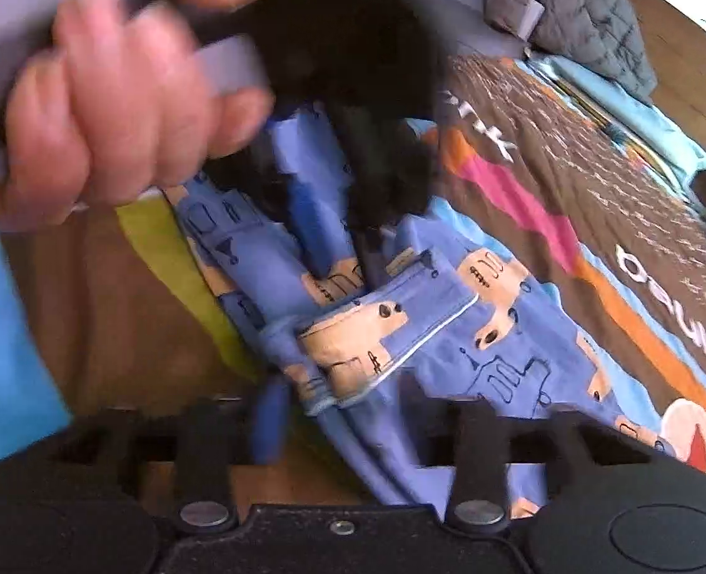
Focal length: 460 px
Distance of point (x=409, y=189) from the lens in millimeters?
Point (x=409, y=189) is at a depth of 169 mm.

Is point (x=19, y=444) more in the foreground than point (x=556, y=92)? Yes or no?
Yes.

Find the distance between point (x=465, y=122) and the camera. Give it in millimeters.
The camera is separated from point (x=465, y=122) by 544 mm.

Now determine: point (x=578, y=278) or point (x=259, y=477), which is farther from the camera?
Measured from the camera, the farther of point (x=578, y=278) and point (x=259, y=477) is point (x=578, y=278).

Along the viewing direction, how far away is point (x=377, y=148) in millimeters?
Point (x=377, y=148) sits 161 mm from the camera.

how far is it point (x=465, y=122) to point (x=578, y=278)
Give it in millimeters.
The Euclidean distance from point (x=465, y=122) to point (x=578, y=278) measures 260 mm.

